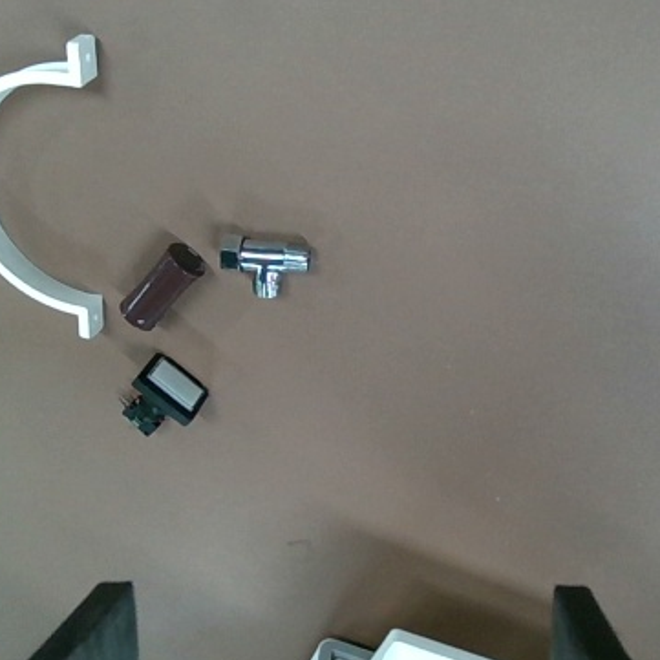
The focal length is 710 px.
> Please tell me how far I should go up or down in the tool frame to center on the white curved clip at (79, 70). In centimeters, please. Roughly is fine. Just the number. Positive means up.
21
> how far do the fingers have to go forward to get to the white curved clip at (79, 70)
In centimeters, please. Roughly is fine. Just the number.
27
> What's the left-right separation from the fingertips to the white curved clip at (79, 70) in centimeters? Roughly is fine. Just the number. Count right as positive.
-17
